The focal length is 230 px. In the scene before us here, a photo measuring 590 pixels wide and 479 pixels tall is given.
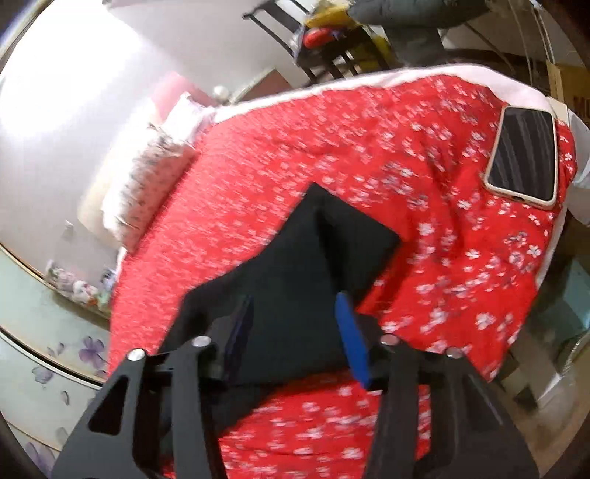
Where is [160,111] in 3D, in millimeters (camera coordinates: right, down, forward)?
(-1022, -985, 1314)

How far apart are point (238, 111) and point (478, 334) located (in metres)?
1.21

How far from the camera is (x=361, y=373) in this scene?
6.8cm

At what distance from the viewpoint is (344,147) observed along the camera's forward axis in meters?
0.28

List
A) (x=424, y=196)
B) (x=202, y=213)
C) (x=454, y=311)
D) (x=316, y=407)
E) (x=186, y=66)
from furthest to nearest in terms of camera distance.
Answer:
(x=186, y=66) > (x=202, y=213) > (x=424, y=196) > (x=316, y=407) > (x=454, y=311)

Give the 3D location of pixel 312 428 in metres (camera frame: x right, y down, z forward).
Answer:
(0.014, 0.152, 0.137)

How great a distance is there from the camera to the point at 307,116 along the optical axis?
408 millimetres

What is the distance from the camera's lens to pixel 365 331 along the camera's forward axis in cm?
8.1

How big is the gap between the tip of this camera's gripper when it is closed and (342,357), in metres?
0.06

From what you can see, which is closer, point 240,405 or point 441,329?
point 441,329

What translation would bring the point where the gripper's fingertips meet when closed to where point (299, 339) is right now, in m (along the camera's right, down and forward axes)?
(0.003, 0.043, 0.042)

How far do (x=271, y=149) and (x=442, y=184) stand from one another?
1.167 feet

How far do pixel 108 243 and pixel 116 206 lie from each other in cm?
83.1

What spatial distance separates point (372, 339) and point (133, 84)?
213.0cm

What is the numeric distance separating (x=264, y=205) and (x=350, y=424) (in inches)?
12.48

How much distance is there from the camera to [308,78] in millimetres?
1690

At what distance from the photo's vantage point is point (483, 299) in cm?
10.9

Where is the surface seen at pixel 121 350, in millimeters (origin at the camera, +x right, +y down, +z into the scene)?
(-655, 419, 599)

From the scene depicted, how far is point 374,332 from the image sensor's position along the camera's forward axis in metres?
0.08

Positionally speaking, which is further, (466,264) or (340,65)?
(340,65)

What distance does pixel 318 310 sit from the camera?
0.571 ft

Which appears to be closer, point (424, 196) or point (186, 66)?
point (424, 196)

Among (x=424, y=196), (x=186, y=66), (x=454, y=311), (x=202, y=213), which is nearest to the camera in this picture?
(x=454, y=311)

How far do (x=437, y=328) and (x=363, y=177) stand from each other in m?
0.16

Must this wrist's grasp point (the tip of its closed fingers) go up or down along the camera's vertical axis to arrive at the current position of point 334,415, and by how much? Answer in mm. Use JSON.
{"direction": "down", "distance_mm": 98}

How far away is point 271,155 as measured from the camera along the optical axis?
0.43 m

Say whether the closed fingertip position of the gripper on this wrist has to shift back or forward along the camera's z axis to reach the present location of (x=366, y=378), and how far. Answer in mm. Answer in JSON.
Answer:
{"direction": "back", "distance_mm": 67}
